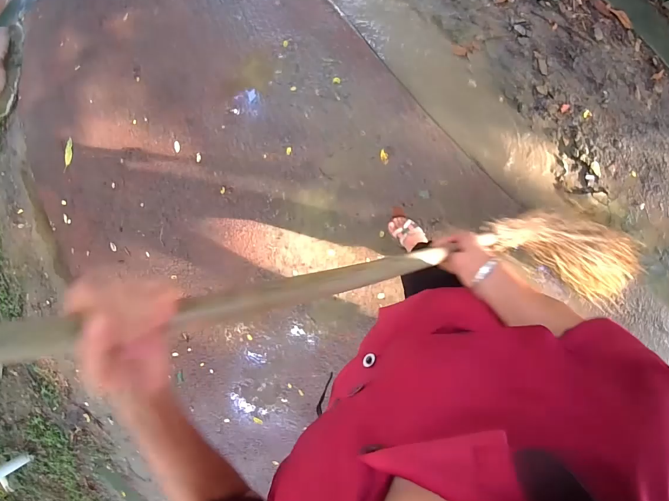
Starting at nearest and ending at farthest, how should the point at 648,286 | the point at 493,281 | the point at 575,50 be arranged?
1. the point at 493,281
2. the point at 575,50
3. the point at 648,286

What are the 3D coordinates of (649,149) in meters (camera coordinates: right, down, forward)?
(1.395, -0.411, 1.106)

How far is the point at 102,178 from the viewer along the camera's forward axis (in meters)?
1.636

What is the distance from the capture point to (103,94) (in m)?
1.572

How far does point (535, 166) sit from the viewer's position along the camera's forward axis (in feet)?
4.130

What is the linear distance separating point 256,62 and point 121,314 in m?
1.458

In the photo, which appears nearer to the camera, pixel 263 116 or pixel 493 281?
pixel 493 281

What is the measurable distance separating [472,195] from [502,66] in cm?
55.2

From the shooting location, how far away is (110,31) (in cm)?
151.9

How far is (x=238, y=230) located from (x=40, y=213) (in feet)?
5.311

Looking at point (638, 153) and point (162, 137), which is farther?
point (162, 137)

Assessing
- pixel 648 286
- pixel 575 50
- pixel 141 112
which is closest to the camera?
pixel 575 50

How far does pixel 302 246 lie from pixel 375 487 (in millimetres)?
1278

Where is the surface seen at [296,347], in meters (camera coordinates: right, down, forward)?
(-0.163, 0.415, 1.509)

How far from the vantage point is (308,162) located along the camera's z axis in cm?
138.8

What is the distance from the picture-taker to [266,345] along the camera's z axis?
1.540 metres

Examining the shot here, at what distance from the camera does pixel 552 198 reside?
4.072 ft

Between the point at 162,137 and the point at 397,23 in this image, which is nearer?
the point at 397,23

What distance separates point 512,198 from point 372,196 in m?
0.548

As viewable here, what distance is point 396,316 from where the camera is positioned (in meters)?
0.571

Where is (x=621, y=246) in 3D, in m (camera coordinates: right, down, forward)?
(1.147, 0.012, 1.127)

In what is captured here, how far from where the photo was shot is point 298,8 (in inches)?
51.86

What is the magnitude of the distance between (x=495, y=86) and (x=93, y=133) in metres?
2.024
